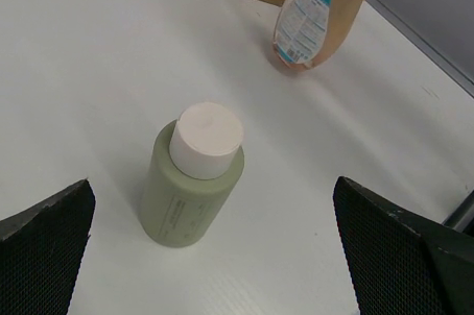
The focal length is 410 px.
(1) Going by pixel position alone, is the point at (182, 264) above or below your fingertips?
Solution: below
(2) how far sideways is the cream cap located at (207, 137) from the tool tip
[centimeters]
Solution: left: 0.4 centimeters
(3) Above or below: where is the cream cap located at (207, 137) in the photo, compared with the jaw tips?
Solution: above
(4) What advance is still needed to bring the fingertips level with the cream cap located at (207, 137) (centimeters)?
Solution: 8.2 centimeters
